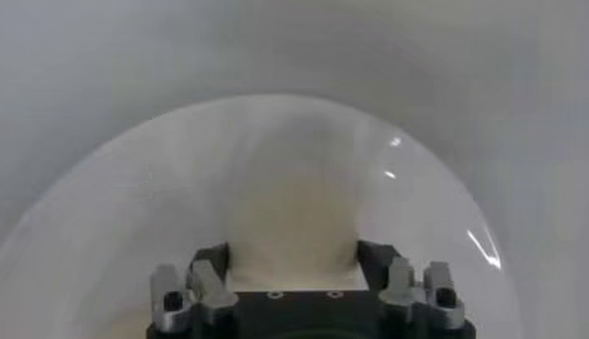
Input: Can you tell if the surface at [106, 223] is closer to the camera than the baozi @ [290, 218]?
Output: Yes
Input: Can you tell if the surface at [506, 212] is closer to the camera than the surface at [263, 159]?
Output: No
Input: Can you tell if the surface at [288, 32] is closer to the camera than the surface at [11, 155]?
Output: No
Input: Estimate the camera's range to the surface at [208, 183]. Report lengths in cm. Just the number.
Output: 22.5
